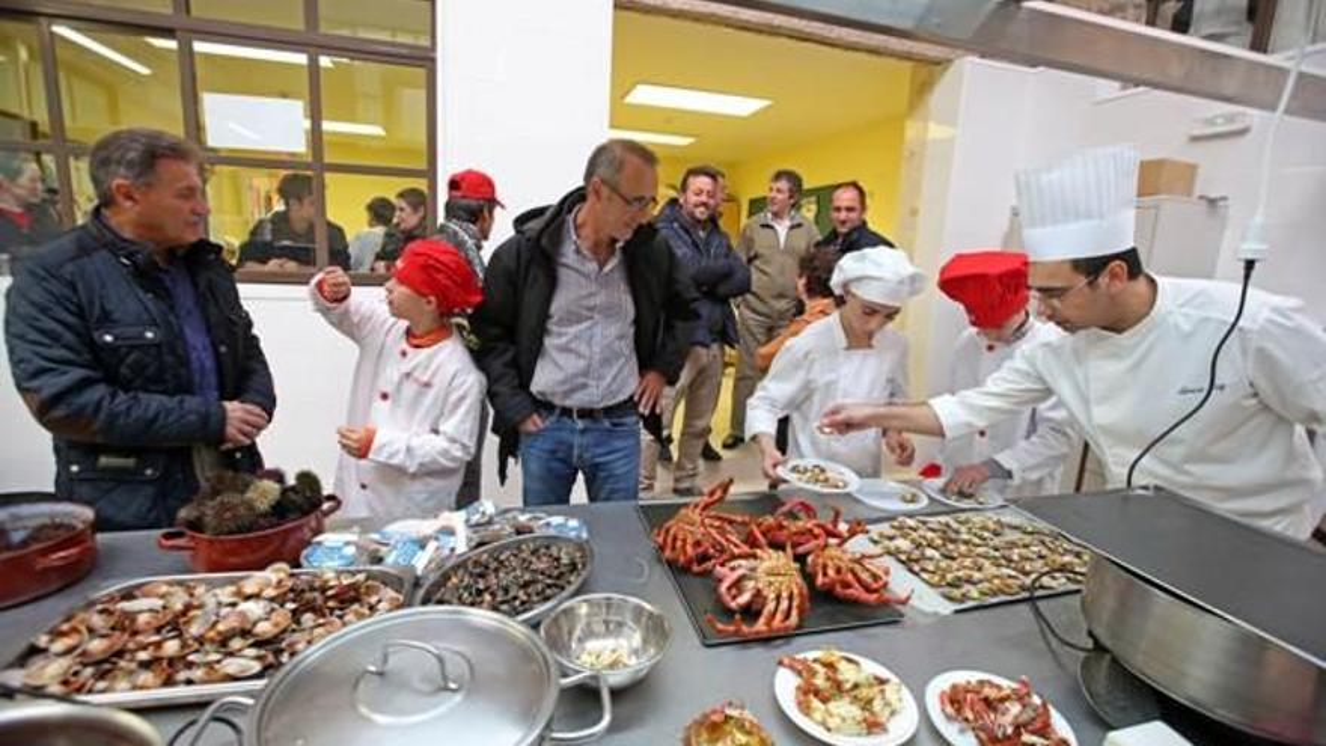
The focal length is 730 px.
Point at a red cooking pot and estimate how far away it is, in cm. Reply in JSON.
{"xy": [249, 543], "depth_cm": 130.2}
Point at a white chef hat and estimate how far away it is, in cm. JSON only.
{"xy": [1079, 205], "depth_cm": 157.8}
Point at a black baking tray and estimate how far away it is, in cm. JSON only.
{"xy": [708, 594], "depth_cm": 136.4}
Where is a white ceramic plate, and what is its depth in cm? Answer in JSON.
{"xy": [826, 464], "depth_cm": 202.4}
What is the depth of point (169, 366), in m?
1.684
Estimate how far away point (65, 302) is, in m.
1.566
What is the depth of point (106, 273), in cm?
161.4
